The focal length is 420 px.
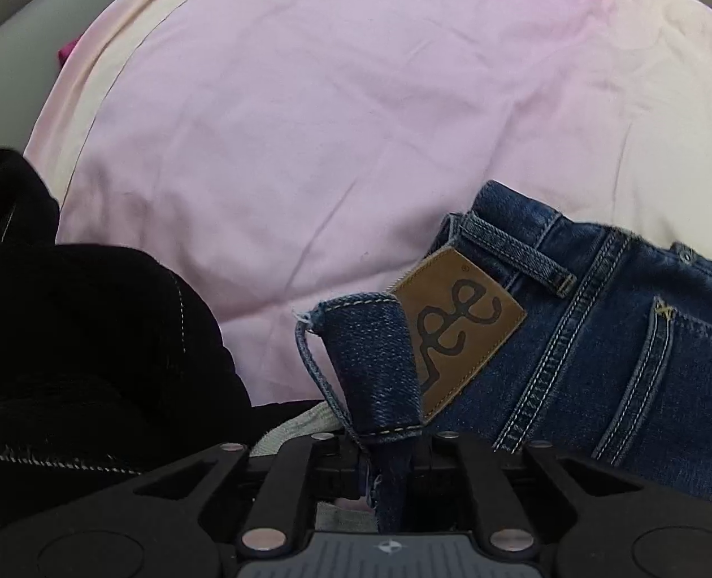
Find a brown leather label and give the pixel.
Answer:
(458, 329)

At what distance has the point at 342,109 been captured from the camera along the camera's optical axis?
250mm

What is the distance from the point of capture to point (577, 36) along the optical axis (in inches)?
12.26

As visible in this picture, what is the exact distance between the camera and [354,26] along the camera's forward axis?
0.924 ft

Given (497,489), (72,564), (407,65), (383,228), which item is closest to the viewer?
(72,564)

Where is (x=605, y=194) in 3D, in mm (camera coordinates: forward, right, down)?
(225, 155, -62)

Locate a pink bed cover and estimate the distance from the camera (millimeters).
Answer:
(331, 138), 244 millimeters

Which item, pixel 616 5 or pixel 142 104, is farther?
pixel 616 5

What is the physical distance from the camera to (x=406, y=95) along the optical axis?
0.256m

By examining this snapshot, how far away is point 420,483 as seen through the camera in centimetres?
9.4

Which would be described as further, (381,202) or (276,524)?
(381,202)

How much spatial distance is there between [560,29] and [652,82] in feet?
0.333

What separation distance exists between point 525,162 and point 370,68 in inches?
4.89

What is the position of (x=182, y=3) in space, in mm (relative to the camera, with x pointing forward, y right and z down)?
(295, -165, -264)

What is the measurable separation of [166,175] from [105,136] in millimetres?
80

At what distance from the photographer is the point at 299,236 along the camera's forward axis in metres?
0.227

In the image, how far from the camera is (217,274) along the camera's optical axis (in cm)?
22.4

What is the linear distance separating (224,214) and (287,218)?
38 millimetres

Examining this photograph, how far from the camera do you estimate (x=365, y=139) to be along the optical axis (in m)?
0.245
